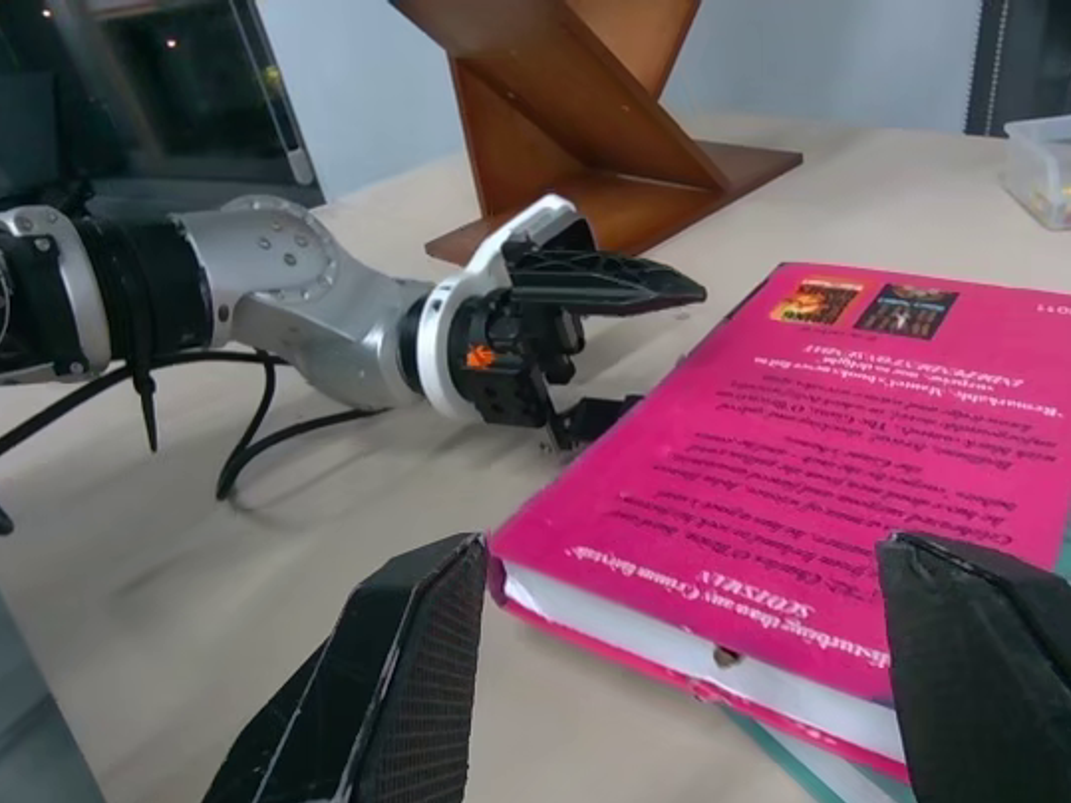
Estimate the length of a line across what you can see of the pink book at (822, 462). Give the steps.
Actual span: about 15.1 cm
Opposite edges: (654, 392), (1054, 558)
Span in the image = sqrt((1054 - 654)^2 + (558 - 392)^2) = 433 px
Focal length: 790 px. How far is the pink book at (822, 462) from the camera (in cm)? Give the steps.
Depth = focal length * actual span / span in the image = 790 * 15.1 / 433 = 27.5 cm
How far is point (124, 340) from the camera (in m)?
0.30
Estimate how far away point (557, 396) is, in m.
0.40
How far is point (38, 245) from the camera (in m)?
0.28
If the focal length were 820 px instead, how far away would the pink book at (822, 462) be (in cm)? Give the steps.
Depth = focal length * actual span / span in the image = 820 * 15.1 / 433 = 28.6 cm
